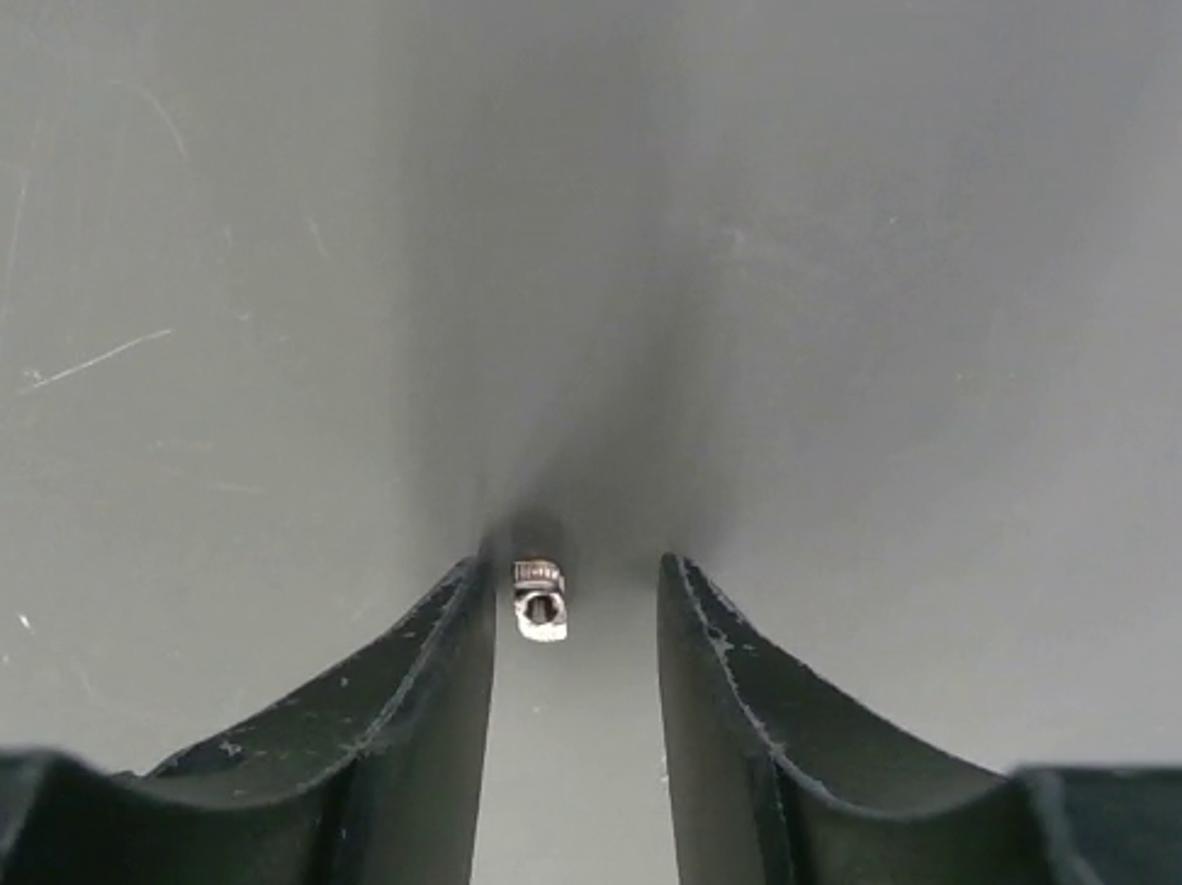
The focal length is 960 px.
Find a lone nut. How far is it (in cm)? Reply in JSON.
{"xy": [541, 601], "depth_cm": 15.1}
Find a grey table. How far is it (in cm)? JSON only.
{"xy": [915, 222], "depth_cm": 12.9}
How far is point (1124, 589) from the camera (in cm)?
16.0
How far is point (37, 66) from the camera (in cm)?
11.3
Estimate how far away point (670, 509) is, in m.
0.15
